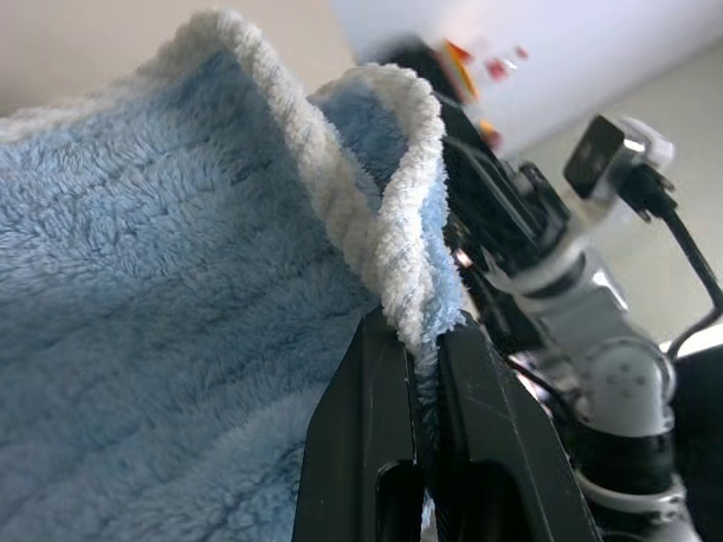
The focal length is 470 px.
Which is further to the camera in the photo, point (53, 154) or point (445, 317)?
point (53, 154)

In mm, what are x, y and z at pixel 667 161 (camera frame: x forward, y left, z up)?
(221, -147, 53)

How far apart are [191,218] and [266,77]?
4.0 centimetres

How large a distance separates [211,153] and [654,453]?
0.301 metres

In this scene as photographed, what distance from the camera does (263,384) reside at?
10.9cm

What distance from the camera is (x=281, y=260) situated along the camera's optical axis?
11.5cm

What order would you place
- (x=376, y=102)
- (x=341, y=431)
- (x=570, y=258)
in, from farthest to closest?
(x=570, y=258) → (x=376, y=102) → (x=341, y=431)

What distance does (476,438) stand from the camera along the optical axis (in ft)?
0.201

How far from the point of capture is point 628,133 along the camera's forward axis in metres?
0.226

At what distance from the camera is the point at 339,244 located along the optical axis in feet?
0.324

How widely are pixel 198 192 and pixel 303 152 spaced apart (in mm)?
34

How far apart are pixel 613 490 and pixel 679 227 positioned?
6.70 inches

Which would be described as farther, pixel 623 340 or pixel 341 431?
pixel 623 340

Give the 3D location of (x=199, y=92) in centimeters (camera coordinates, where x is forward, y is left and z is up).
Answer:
(11.4, 3.9, 4.3)

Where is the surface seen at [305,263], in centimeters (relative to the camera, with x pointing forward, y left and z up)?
(11.2, 1.3, 0.2)

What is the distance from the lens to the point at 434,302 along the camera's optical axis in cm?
7.4

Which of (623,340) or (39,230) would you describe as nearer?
(39,230)

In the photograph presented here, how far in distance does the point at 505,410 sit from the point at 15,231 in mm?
114

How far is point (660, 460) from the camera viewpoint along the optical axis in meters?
0.275

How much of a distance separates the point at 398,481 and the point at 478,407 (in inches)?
0.59

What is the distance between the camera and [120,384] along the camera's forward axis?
0.369ft

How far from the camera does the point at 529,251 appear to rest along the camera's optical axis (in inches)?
9.50

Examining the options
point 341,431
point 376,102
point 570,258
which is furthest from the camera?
point 570,258
